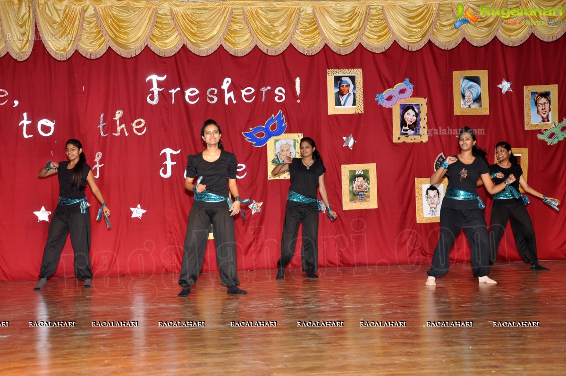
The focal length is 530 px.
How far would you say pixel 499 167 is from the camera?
235 inches

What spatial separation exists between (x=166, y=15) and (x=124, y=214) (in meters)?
2.41

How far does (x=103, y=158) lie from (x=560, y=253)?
19.2 feet

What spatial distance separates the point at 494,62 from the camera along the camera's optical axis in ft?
22.1

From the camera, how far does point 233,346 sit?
319 cm

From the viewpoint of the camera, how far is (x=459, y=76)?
6.71 m

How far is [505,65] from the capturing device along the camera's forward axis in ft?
22.2

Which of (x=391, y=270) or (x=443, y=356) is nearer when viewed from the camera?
(x=443, y=356)

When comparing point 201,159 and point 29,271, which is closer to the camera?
point 201,159

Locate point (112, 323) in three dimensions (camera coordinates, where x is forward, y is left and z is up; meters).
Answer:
(3.83, 1.24, -0.99)

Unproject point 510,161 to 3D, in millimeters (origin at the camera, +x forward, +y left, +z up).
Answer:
(5996, -2586, 300)

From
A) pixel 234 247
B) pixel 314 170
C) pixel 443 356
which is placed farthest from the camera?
pixel 314 170

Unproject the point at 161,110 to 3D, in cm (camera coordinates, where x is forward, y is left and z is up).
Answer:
(636, 146, 93)

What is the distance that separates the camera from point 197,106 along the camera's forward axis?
6.39 metres

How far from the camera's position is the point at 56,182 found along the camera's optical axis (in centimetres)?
621

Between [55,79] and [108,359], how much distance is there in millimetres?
4253

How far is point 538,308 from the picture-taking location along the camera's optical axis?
4.05 metres

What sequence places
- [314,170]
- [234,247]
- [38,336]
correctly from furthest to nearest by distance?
[314,170]
[234,247]
[38,336]

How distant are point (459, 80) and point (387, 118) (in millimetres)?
1042

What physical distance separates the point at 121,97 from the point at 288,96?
6.60ft

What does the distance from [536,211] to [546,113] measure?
1.26 meters

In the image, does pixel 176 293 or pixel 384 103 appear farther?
pixel 384 103

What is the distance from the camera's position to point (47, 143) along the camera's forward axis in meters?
6.18
